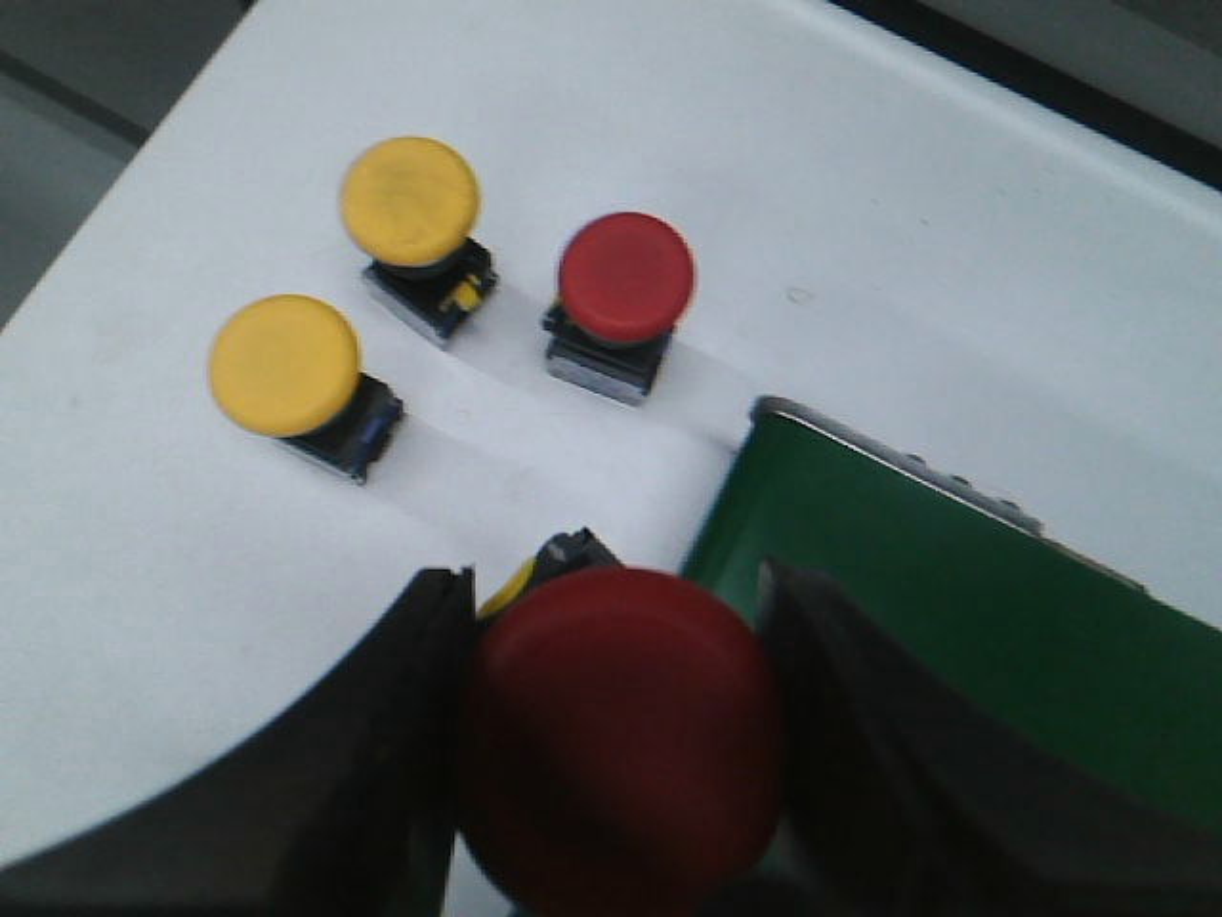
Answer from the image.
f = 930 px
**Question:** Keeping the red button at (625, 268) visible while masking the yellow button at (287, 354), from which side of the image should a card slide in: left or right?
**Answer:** left

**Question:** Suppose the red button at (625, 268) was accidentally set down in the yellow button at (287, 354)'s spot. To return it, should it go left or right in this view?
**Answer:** right

